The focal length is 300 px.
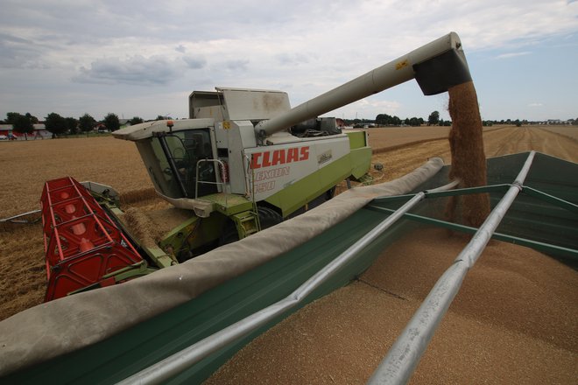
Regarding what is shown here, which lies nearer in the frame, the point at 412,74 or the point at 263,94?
the point at 412,74

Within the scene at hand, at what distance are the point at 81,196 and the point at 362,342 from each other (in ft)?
12.0

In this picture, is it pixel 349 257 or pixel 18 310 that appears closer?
pixel 349 257

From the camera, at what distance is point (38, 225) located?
604cm

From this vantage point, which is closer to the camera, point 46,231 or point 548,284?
point 548,284

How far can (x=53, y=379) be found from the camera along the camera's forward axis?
881 millimetres

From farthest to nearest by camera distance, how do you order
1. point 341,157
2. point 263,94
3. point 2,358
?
1. point 341,157
2. point 263,94
3. point 2,358

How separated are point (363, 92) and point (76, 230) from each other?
304cm

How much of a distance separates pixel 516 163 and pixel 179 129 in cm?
406

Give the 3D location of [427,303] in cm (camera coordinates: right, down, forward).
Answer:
(37, 29, 79)

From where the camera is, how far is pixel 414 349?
0.66 meters

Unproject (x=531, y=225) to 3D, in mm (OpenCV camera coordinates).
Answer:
(2635, 357, 3252)

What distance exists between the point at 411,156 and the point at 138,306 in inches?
603

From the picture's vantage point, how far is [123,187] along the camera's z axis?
28.5ft

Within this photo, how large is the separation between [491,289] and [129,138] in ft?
12.0

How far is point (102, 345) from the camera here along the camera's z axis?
3.13ft

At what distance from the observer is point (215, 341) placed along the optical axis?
0.83m

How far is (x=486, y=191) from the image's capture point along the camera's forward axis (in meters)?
2.08

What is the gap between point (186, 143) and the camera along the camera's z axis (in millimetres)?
3623

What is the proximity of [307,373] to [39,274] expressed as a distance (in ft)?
14.9

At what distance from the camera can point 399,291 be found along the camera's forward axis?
206 centimetres

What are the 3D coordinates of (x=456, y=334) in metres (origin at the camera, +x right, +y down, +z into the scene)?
(0.94, 0.80, 1.67)

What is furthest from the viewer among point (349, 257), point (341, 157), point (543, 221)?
point (341, 157)
